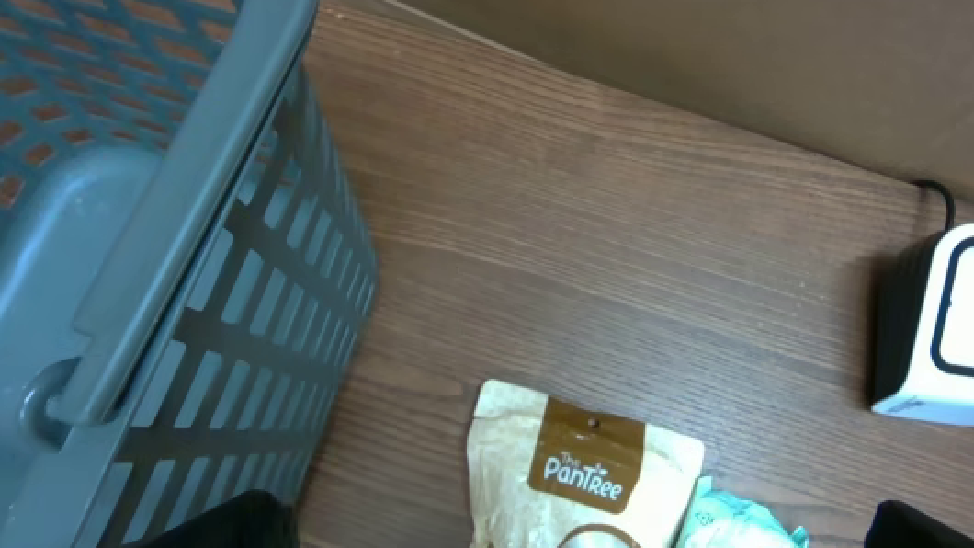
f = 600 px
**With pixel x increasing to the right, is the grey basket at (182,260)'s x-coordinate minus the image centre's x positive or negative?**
Negative

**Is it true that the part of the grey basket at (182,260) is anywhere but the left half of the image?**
No

